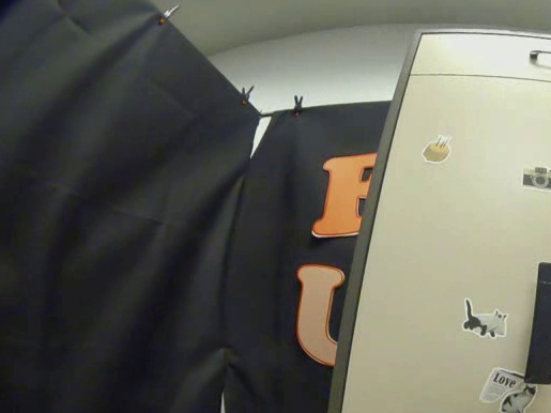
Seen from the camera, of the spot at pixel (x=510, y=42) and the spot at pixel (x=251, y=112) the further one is the spot at pixel (x=251, y=112).
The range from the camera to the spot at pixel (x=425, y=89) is 0.48 m.
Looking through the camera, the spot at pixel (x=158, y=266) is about 0.97 m away.
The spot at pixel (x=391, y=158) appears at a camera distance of 0.45 m.
